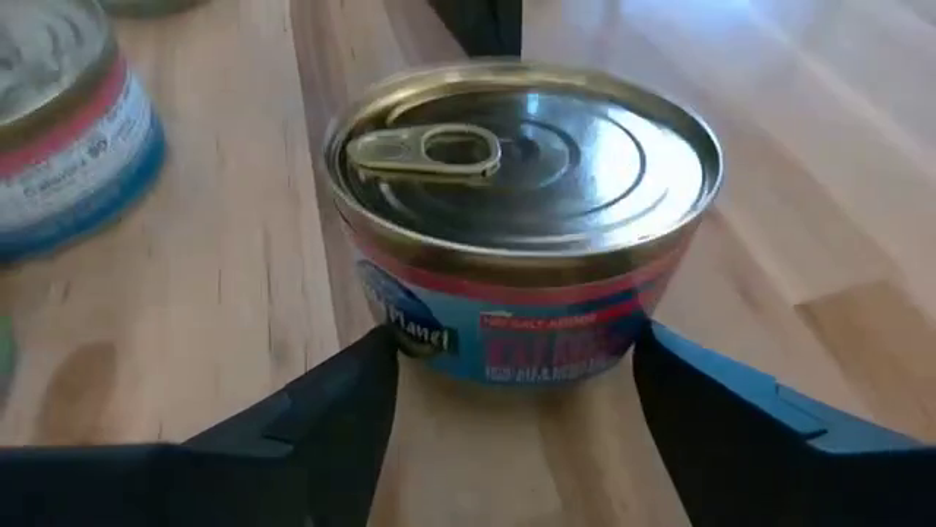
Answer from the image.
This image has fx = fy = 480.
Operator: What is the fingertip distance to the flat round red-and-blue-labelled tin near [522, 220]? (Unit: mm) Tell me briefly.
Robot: Right now, the flat round red-and-blue-labelled tin near [522, 220] is 33 millimeters from the gripper tips.
